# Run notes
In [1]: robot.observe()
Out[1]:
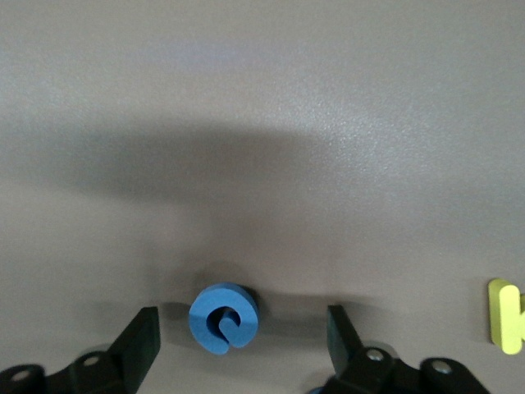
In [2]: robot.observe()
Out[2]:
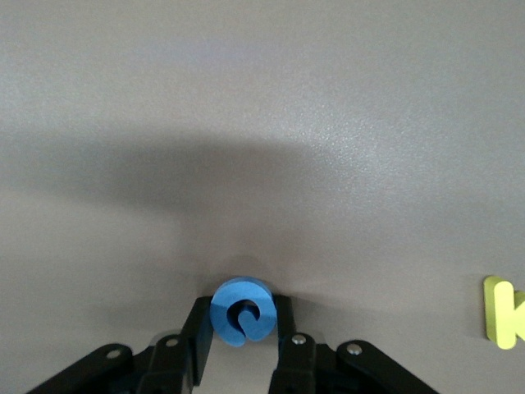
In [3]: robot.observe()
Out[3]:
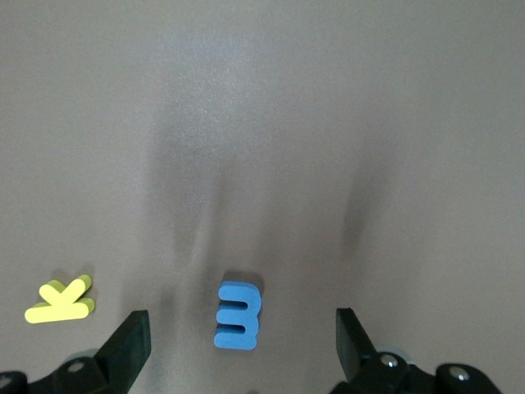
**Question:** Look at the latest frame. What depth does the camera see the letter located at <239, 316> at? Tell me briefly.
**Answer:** About 17 cm from the camera.

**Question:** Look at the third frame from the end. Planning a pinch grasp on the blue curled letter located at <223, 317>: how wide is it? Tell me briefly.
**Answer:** 3 cm wide.

